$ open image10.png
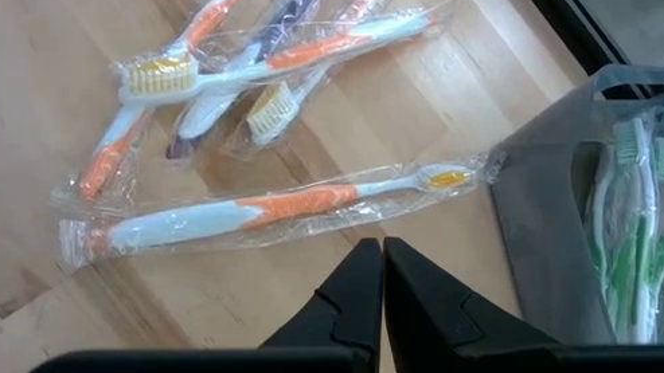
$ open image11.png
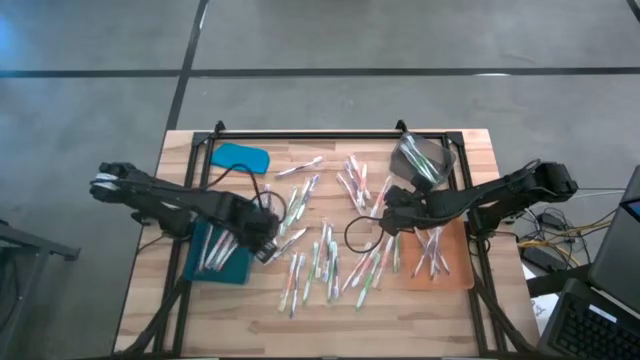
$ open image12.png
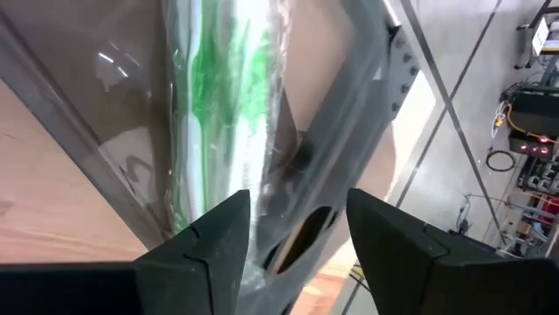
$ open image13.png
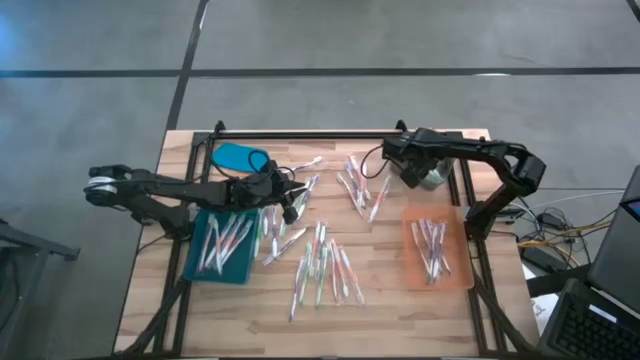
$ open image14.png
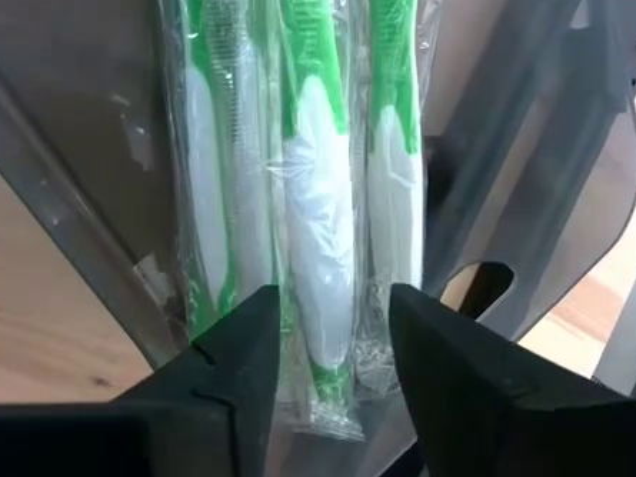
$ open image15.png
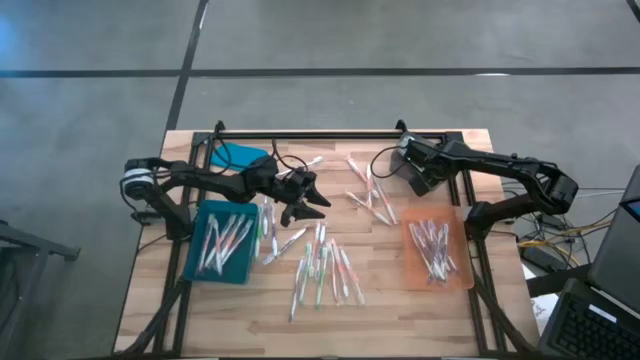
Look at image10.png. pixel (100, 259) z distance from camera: 6.9 inches
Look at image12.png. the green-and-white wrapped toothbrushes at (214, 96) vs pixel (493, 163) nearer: the green-and-white wrapped toothbrushes at (214, 96)
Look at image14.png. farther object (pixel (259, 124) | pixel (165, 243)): pixel (165, 243)
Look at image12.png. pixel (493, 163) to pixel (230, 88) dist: 176.4 inches
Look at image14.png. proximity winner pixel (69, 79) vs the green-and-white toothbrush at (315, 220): the green-and-white toothbrush at (315, 220)
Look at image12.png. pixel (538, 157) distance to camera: 149.0 inches
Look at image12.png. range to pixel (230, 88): 5.3 inches
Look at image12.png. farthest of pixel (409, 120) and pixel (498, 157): pixel (498, 157)
